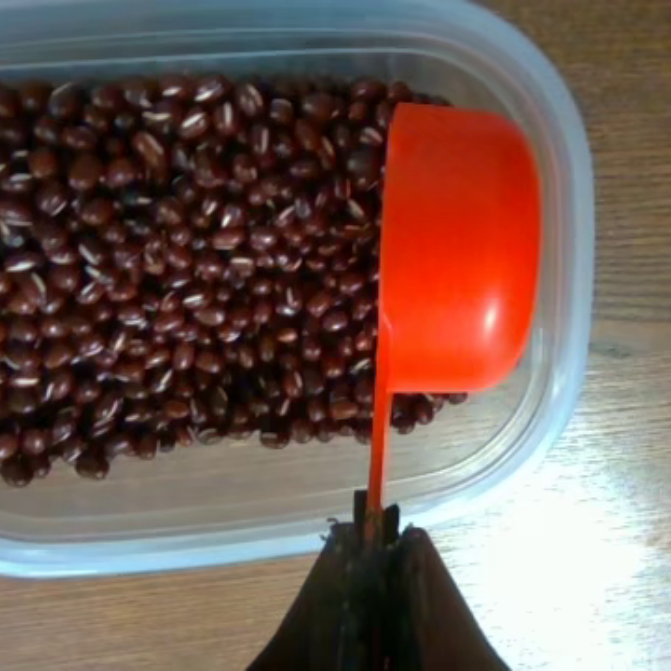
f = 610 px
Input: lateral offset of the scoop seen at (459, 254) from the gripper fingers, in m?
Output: Right 0.011 m
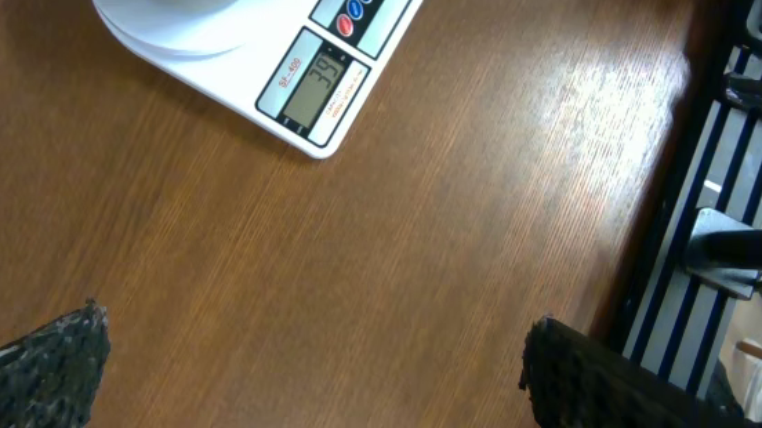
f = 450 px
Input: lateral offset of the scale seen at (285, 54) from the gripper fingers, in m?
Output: Left 0.026 m
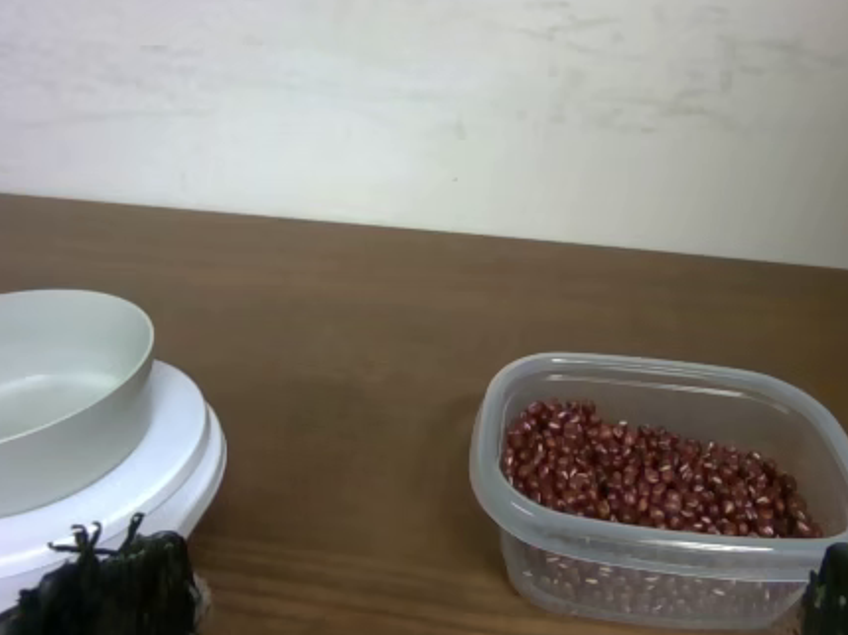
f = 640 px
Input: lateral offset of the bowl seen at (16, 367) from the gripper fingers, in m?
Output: Left 0.244 m
